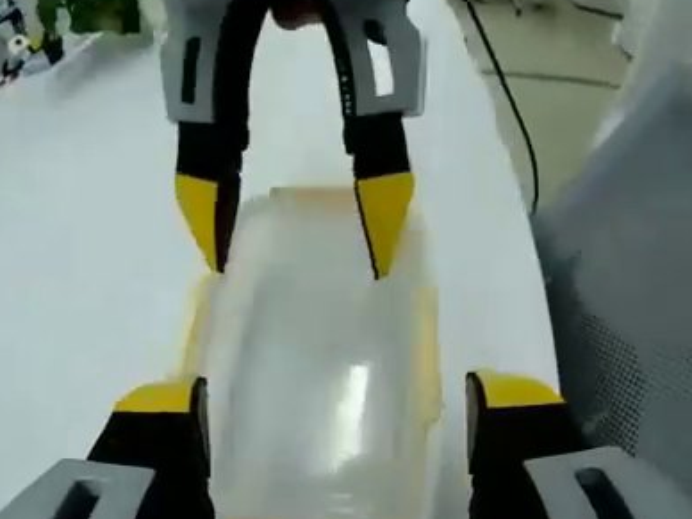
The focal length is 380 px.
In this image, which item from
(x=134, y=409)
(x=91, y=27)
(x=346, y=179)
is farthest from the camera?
(x=91, y=27)

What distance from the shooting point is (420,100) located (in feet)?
0.427

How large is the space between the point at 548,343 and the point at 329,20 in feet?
0.742

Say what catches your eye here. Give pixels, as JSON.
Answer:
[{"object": "clear container", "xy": [318, 370]}]

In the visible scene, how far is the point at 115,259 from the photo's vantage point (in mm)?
278

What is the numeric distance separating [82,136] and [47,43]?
0.490 metres

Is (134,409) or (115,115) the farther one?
(115,115)

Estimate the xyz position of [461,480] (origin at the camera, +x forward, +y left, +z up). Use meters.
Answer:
(0.183, -0.065, -0.128)

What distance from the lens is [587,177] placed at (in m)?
0.234

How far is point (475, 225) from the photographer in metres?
0.276

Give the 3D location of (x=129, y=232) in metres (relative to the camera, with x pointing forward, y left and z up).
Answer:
(0.293, 0.190, 0.018)

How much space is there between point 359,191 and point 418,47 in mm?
59

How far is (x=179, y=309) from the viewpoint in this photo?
0.252 m

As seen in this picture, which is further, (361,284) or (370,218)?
(361,284)

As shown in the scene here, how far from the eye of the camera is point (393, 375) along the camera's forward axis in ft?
0.727

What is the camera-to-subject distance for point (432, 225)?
0.917 feet

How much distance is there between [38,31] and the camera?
573 millimetres

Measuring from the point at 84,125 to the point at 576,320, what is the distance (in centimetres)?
58.8
